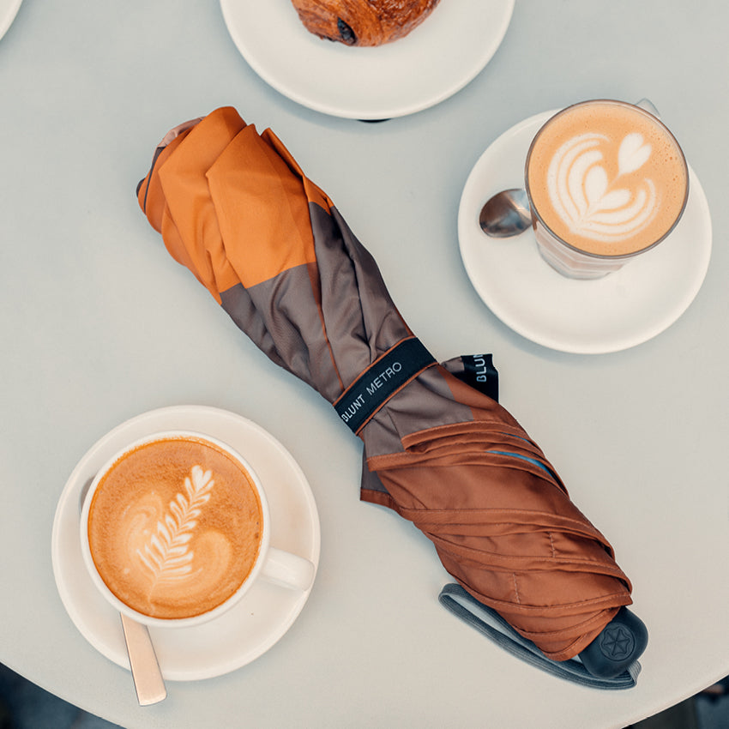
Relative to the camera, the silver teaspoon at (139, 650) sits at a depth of 53.2 cm.
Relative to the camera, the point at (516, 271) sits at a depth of 57.6 cm.
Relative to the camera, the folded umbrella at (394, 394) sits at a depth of 53.2 cm.
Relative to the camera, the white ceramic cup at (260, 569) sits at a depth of 50.8 cm.
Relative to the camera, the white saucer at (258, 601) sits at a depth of 54.9 cm.
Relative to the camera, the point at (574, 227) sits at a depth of 54.5 cm.
